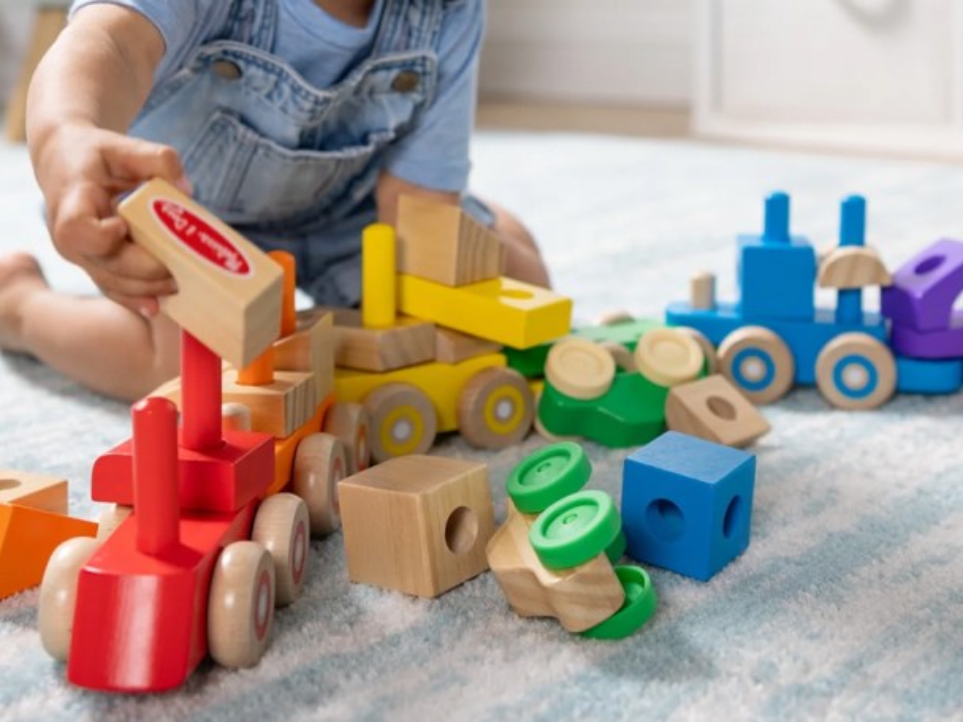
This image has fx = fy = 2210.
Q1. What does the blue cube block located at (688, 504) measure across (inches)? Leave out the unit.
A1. 1.6

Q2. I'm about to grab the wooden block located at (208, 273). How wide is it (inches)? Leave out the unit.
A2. 1.1

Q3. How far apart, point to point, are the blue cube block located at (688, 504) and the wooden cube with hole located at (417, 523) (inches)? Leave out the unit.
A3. 3.2

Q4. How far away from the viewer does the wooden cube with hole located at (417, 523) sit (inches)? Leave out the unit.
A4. 25.5

